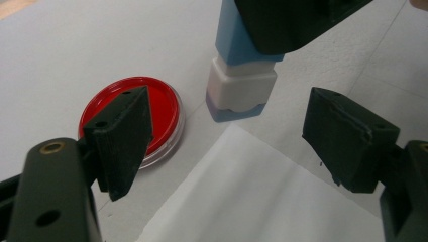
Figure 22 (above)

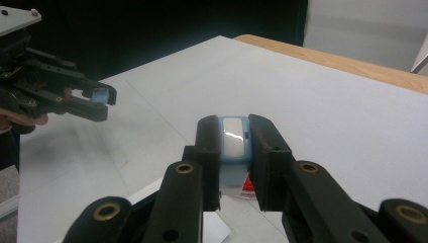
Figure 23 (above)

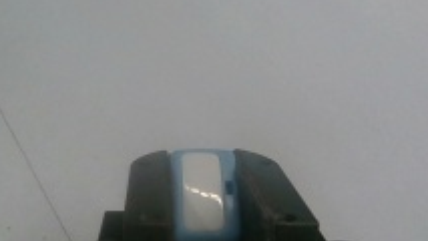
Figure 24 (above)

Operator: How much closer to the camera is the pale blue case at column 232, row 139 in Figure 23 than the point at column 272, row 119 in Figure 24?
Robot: 12.6 cm
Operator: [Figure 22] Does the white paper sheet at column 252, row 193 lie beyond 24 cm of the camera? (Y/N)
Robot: N
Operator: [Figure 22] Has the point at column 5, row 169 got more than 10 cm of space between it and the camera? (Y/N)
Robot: Y
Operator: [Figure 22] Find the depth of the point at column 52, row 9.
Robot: approx. 28.3 cm
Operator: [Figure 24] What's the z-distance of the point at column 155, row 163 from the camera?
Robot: approx. 9.5 cm
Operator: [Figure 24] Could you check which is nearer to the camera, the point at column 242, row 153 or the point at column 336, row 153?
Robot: the point at column 242, row 153
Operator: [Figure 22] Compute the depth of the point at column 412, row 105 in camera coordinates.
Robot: approx. 16.9 cm
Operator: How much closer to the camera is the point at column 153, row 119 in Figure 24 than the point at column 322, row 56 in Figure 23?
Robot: 27.7 cm
